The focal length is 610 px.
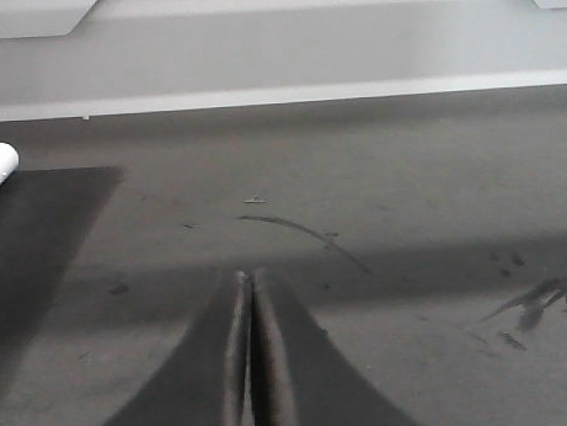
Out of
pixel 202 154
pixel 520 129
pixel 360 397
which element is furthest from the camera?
pixel 520 129

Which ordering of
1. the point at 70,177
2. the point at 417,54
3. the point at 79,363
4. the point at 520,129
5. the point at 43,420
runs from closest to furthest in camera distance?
the point at 43,420 → the point at 79,363 → the point at 70,177 → the point at 520,129 → the point at 417,54

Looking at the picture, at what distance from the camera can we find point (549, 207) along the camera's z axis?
61.1 centimetres

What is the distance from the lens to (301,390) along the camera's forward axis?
0.078 m

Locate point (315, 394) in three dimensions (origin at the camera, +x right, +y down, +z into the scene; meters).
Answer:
(0.004, 0.022, 0.077)

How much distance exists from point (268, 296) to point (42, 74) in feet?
2.995

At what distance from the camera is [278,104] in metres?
0.980

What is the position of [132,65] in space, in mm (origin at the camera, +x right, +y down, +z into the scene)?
(-237, -230, 924)

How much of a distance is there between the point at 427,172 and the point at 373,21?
0.363 m

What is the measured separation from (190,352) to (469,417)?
1.030ft

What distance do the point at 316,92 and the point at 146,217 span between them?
476 millimetres

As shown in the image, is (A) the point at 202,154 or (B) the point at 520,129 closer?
(A) the point at 202,154

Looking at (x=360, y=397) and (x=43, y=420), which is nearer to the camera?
(x=360, y=397)

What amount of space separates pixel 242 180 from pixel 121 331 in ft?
0.947

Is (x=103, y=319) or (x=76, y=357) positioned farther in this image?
(x=103, y=319)

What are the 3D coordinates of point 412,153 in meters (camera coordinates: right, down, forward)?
(0.160, -0.075, 0.759)

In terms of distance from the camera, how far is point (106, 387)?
15.18 inches

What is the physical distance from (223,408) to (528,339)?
395 millimetres

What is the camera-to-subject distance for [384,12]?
3.114 ft

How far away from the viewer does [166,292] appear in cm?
48.1

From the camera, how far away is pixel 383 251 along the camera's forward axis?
1.754ft

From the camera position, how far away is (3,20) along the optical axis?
839mm

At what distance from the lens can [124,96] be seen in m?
0.945
